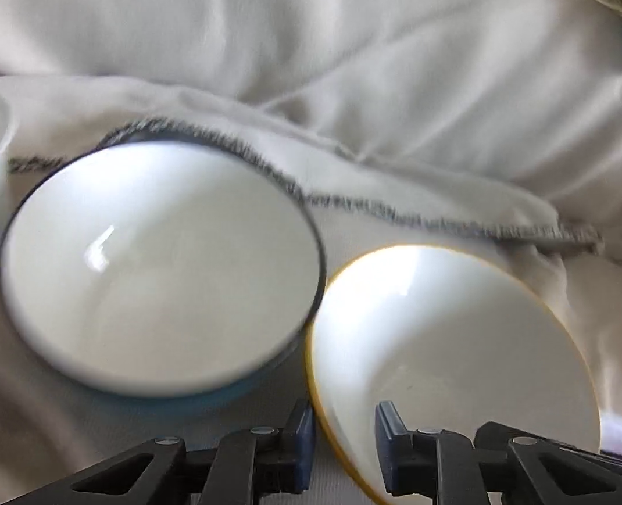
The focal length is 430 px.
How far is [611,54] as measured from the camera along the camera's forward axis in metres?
0.35

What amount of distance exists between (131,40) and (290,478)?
0.37 m

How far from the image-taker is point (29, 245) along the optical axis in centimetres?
15.7

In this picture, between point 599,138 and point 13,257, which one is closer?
point 13,257

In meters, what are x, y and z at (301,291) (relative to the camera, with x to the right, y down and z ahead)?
(-0.004, 0.016, 0.179)

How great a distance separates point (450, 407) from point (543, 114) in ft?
1.16

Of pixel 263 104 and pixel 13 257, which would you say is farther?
pixel 263 104

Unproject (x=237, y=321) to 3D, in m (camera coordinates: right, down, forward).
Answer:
(-0.041, 0.038, 0.238)

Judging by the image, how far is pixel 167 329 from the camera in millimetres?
222

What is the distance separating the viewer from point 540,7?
1.067ft

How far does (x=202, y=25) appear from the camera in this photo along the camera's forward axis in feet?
1.06

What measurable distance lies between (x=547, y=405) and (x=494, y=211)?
271 millimetres

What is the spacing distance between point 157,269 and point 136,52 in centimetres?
21.7

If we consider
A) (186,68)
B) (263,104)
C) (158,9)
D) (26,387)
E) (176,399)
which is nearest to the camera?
(176,399)

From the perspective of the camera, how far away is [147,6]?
30.6 centimetres

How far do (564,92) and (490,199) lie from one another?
0.485 feet

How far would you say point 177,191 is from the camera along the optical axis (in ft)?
0.72

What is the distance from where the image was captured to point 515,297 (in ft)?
0.63

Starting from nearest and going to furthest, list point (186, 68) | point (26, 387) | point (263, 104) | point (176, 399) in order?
1. point (176, 399)
2. point (26, 387)
3. point (186, 68)
4. point (263, 104)

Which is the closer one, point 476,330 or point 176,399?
point 176,399

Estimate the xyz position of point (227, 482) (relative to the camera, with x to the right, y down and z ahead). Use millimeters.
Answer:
(-17, 43, 73)

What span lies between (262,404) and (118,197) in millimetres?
128

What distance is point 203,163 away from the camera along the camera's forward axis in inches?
8.70
